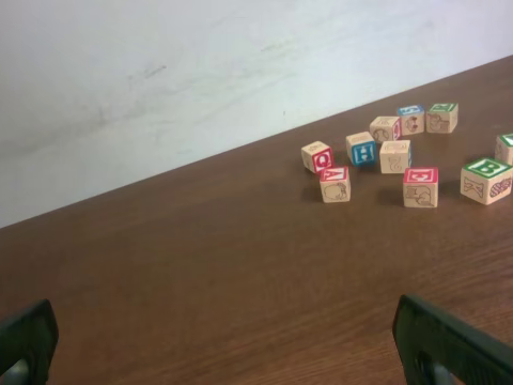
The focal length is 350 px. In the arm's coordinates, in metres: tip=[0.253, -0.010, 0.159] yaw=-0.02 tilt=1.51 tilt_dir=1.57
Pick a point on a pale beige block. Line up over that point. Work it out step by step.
Pale beige block: at (394, 157)
Where the gripper would land: below the image
Gap right in the image: about 0.162 m
Gap up in the image: about 0.306 m
Image right, in the arm's axes = (cos(yaw), sin(yaw)) = (cos(-0.02), sin(-0.02)) = (1.000, -0.020)
Image up, in the arm's axes = (-sin(yaw), cos(yaw)) = (0.020, 1.000)
Move = gap right * image right + gap up * image up = 0.162 * (1.000, -0.020) + 0.306 * (0.020, 1.000) = (0.168, 0.303) m
Target = tip + move = (0.253, -0.010) + (0.168, 0.303) = (0.421, 0.293) m
Length of the move = sqrt(0.168^2 + 0.303^2) = 0.346 m
Lined up before the move (within 0.02 m)? 0.346 >= 0.02, so no
